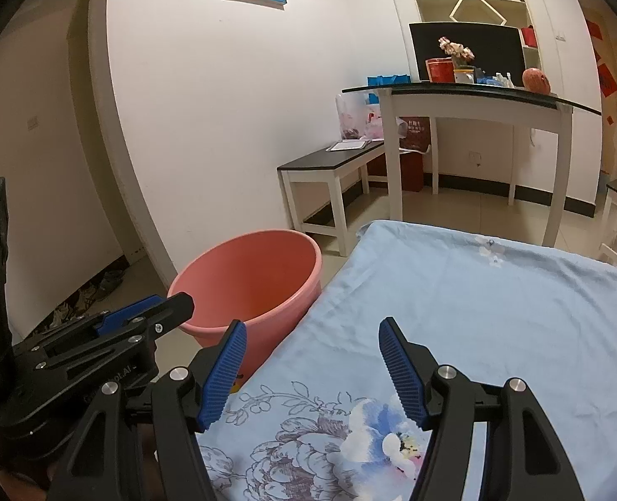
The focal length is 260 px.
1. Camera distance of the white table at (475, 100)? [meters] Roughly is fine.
Maybe 0.53 m.
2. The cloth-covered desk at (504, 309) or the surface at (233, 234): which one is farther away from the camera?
The surface at (233, 234) is further.
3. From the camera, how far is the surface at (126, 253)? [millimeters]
Somewhere near 1651 mm.
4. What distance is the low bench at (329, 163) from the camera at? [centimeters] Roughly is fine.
I'd estimate 107 cm.
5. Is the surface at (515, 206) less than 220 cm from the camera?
yes
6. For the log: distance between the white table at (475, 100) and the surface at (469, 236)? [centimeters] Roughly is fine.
Estimated: 52 cm.
